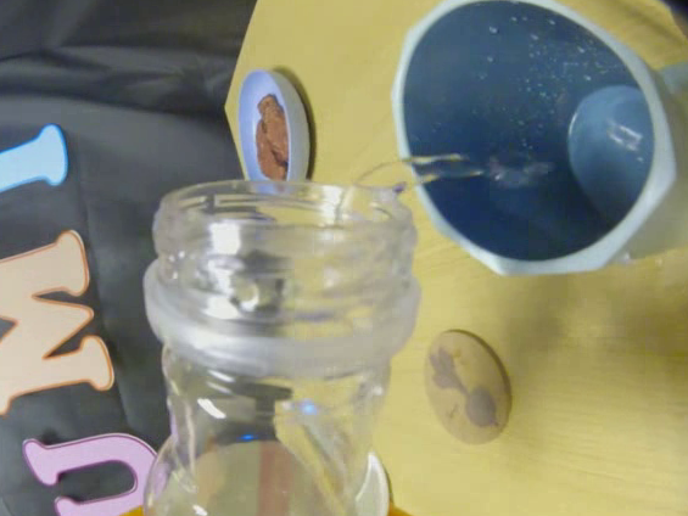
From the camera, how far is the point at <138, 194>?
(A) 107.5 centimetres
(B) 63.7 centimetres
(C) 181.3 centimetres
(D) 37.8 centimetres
B
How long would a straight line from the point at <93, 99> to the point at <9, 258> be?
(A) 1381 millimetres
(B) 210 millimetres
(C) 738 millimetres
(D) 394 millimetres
D
